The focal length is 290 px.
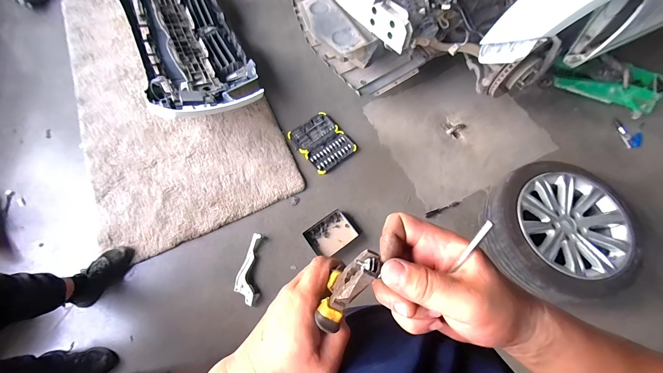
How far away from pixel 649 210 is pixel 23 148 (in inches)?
147.38

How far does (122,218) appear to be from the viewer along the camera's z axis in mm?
1465

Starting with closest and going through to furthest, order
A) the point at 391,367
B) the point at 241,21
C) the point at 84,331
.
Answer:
the point at 391,367 < the point at 84,331 < the point at 241,21

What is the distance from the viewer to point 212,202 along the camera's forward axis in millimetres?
1496

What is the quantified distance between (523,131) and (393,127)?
767 millimetres

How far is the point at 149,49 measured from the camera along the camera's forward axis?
74.58 inches

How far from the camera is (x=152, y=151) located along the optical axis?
5.343 feet

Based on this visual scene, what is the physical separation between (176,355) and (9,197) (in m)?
1.27

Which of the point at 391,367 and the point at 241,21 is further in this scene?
the point at 241,21

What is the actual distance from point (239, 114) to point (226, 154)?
0.943ft

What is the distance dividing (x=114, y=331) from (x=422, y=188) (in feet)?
5.24

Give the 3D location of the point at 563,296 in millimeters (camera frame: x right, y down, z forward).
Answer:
(942, 448, 1180)

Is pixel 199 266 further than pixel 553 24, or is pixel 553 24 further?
pixel 199 266

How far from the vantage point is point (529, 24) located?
1056mm

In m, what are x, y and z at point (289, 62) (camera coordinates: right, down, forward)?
(-0.259, -0.766, 1.801)

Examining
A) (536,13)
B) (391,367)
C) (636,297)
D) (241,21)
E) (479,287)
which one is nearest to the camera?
(479,287)

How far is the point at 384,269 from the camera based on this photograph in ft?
0.72

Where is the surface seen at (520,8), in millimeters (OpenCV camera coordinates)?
(676, -637, 1037)

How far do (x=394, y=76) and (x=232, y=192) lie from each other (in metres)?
1.10

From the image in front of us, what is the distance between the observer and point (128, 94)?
71.46 inches

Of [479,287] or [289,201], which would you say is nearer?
[479,287]

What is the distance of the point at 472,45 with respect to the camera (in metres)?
1.50

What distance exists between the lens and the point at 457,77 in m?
1.72
